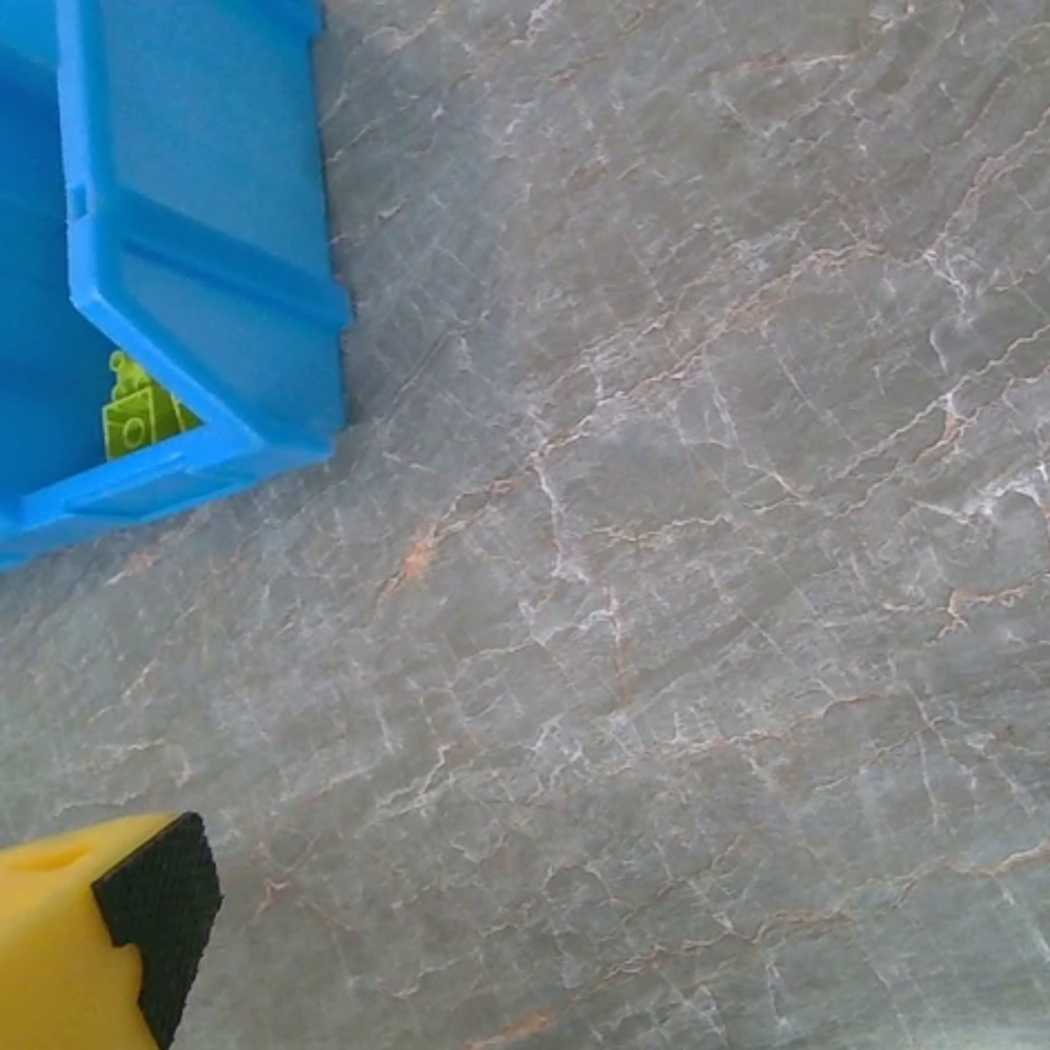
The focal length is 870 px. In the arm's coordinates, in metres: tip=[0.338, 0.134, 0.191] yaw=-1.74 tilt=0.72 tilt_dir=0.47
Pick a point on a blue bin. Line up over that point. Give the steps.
Blue bin: at (119, 167)
Spot straight below the gripper: (923, 707)
Gap right in the picture ≈ -0.212 m
Gap up in the picture ≈ 0.165 m
Picture right, in the arm's axes = (cos(yaw), sin(yaw)) = (cos(-1.74), sin(-1.74)) = (-0.168, -0.986)
Picture up, in the arm's axes = (-sin(yaw), cos(yaw)) = (0.986, -0.168)
Move = gap right × picture right + gap up × picture up = -0.212 × (-0.168, -0.986) + 0.165 × (0.986, -0.168) = (0.198, 0.181) m
Goal = tip + move = (0.338, 0.134) + (0.198, 0.181) = (0.536, 0.315) m
Distance to move = √(0.198² + 0.181²) = 0.268 m
Lined up already (within 0.02 m)? 0.268 ≥ 0.02, so no
